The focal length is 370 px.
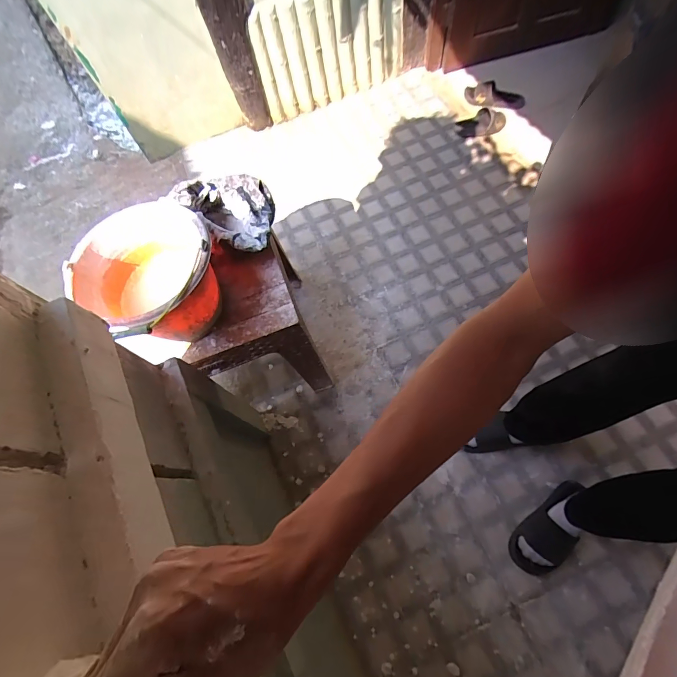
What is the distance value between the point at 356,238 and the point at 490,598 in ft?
3.997

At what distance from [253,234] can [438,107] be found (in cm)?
127.5

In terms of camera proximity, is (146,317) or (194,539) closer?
(194,539)

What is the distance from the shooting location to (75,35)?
3.716 feet

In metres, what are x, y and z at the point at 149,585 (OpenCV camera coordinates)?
(-0.101, 0.132, 0.200)

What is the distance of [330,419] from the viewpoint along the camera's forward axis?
119.8 centimetres

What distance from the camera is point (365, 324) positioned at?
1.314 meters

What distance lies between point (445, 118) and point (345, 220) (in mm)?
649

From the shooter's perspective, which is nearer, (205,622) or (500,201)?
(205,622)

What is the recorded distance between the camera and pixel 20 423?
1.085 feet

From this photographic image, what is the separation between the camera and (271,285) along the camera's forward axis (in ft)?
2.854

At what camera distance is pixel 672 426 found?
1063mm

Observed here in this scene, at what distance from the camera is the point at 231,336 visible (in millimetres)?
815

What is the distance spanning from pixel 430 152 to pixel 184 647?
1726 mm

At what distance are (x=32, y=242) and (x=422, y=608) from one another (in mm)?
1939

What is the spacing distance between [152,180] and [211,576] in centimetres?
175.8

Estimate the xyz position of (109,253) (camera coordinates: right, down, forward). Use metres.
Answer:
(-0.460, -0.170, 0.749)

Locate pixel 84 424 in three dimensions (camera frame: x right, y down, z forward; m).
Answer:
(-0.251, 0.085, 0.369)

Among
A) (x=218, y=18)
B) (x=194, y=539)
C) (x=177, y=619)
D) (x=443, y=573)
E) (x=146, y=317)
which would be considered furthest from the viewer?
(x=218, y=18)

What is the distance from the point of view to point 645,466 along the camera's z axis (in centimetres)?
104.6

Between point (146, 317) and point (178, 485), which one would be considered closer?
point (178, 485)

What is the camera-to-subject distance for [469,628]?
0.941 meters

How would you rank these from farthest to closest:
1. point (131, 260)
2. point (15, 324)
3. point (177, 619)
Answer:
point (131, 260), point (15, 324), point (177, 619)
